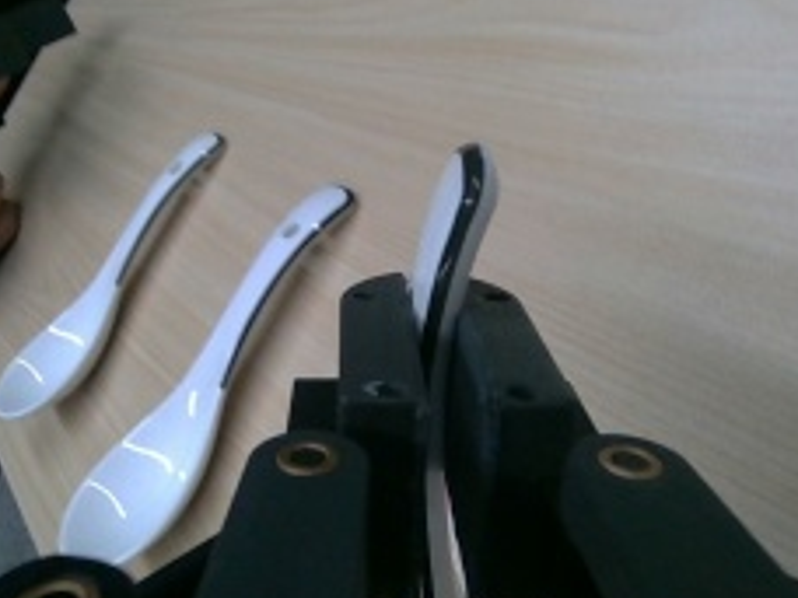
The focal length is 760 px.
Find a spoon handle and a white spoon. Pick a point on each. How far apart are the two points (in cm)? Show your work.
Spoon handle: at (327, 201), depth ~ 22.7 cm
White spoon: at (138, 487), depth ~ 21.8 cm
Difference across the image ~ 9.9 cm
Depth difference = 22.7 - 21.8 = 0.9 cm
Total distance = sqrt(difference across the image**2 + depth difference**2) = sqrt(9.9**2 + 0.9**2) = 9.9 cm
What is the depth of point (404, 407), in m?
0.077
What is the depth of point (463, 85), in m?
0.215
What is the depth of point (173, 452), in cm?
21.8
